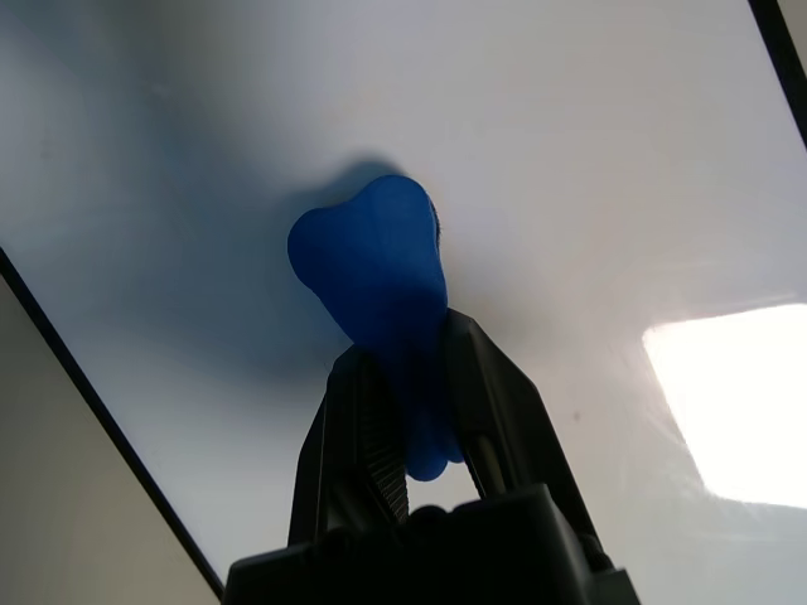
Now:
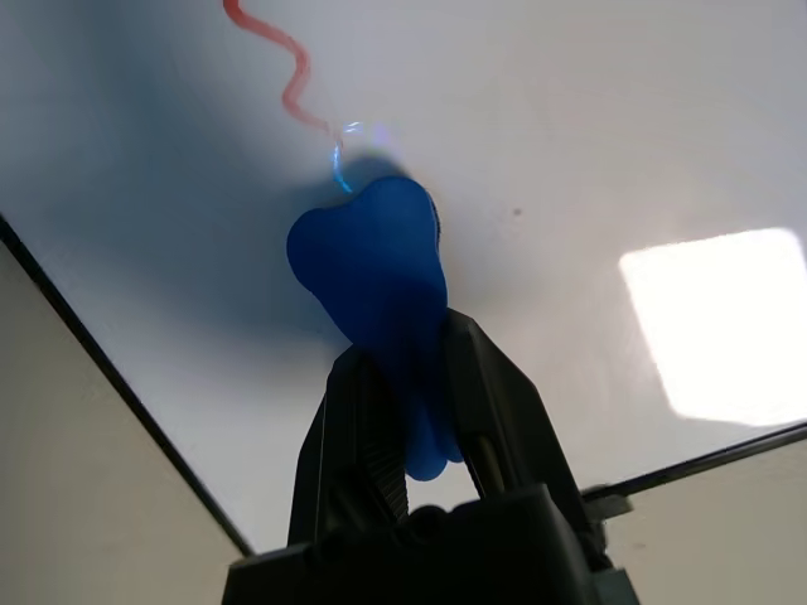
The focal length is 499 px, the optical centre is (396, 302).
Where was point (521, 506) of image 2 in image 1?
on the gripper
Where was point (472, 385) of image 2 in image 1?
on the gripper
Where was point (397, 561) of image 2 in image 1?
on the gripper
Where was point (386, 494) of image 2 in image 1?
on the gripper
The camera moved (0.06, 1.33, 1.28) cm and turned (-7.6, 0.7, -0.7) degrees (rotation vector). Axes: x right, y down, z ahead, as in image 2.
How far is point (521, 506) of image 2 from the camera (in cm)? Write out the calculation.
Same point in image 1: it moves with the camera, so can't triangulate
Depth ≈ 6.5 cm
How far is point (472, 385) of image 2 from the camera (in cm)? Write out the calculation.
Same point in image 1: it moves with the camera, so can't triangulate
Depth ≈ 9.6 cm
